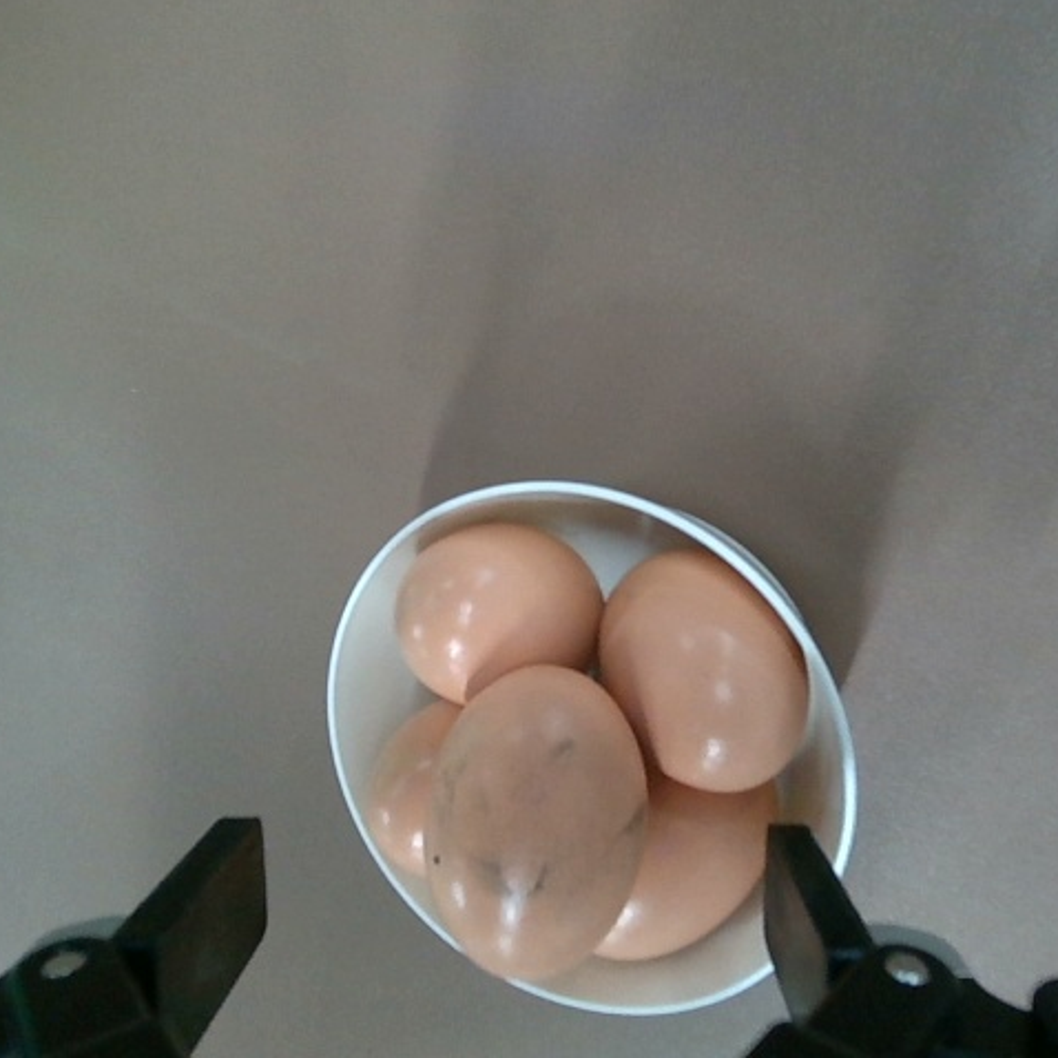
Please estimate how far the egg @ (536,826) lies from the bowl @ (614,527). 2.5 in
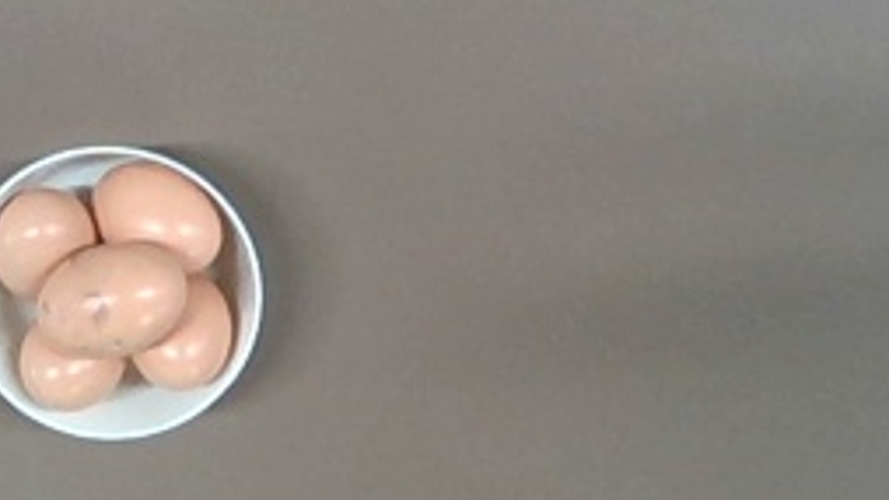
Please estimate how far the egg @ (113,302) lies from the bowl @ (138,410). 2.8 in
